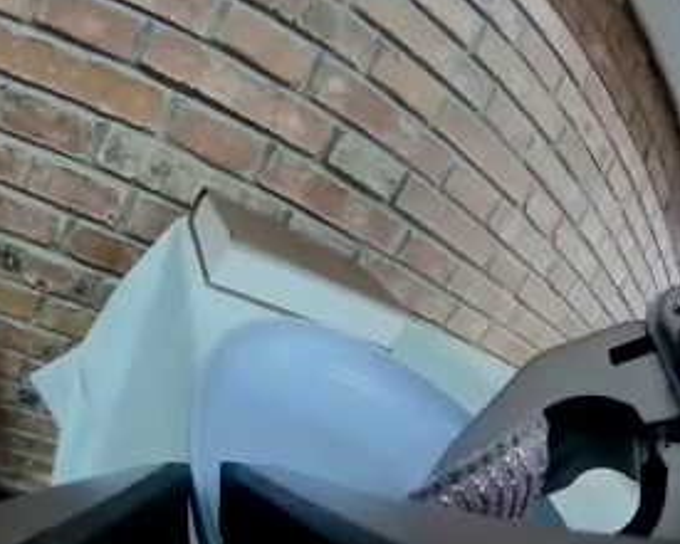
[INFO] the spot at (255, 40) depth estimate (cm): 35.8
[INFO] greater camera distance (the spot at (117, 391), the spot at (485, 347)): spot at (485, 347)
[INFO] extra depth of the spot at (480, 302) over the spot at (204, 16) (cm): 38.1
[INFO] dist the spot at (480, 302) to the spot at (485, 347) (cm): 12.6
[INFO] the spot at (268, 260) observed depth (cm): 28.7
